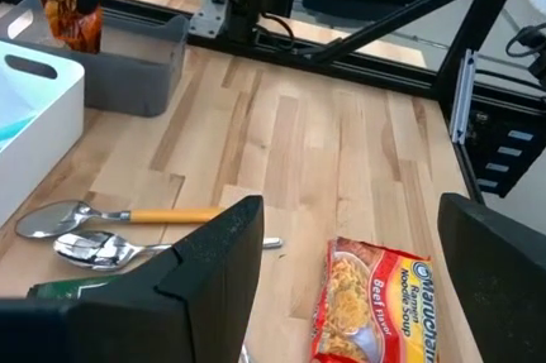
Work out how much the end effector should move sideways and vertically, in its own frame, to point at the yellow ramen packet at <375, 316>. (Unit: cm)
right by 4.0 centimeters, then down by 20.5 centimeters

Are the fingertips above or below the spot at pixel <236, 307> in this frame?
above

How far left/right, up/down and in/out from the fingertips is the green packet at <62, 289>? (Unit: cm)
left by 20.5 centimeters, then down by 16.0 centimeters, then forward by 15.7 centimeters

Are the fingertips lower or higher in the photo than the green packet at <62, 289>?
higher

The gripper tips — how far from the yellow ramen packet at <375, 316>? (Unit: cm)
approx. 27.5 centimeters

